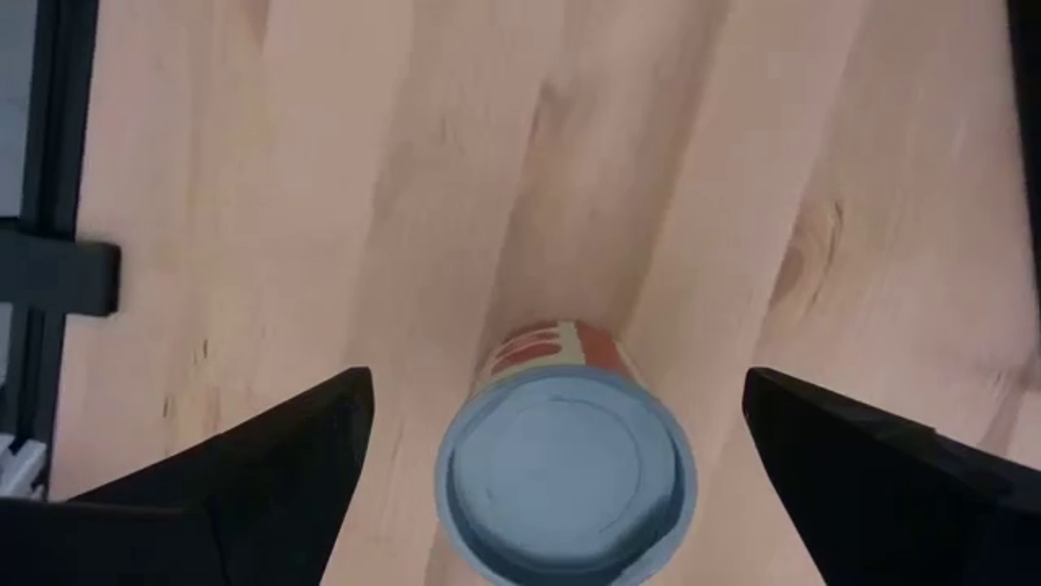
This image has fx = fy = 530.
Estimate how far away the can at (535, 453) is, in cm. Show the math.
Real size: about 6.0 cm
Edge pixels: (439, 453), (690, 453)
Apparent size = 690 - 439 = 251 px
Depth = focal length * real size / apparent size = 530 * 6.0 / 251 = 12.7 cm
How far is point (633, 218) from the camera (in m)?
0.172
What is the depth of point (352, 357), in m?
0.183
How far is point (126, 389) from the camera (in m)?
0.189
